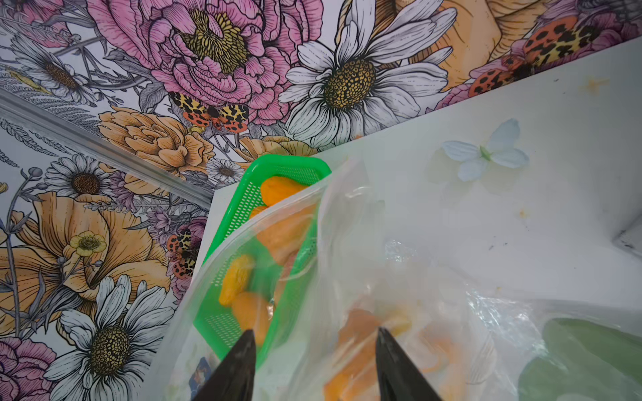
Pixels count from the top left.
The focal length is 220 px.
Need the camera-distance difference: the spot at pixel <379, 212> minus the spot at pixel <470, 227>.
(A) 8.4 cm (B) 18.4 cm
=> (A)
quick check: the spot at pixel <249, 143> or the spot at pixel <480, 228> closer to cam?
(A) the spot at pixel <480, 228> (B) the spot at pixel <249, 143>
=> (A)
depth check: the spot at pixel <473, 79> vs the spot at pixel <317, 129>, which is farther
(A) the spot at pixel <473, 79> (B) the spot at pixel <317, 129>
=> (B)
How far back from the lens is the spot at pixel <54, 269>?
(A) 49.7 cm (B) 76.3 cm
=> (A)
What is the Euclidean distance between the spot at pixel <470, 227> and the spot at pixel <379, 212>?
(A) 14.3 cm (B) 3.3 cm (C) 6.8 cm (D) 29.9 cm
=> (A)
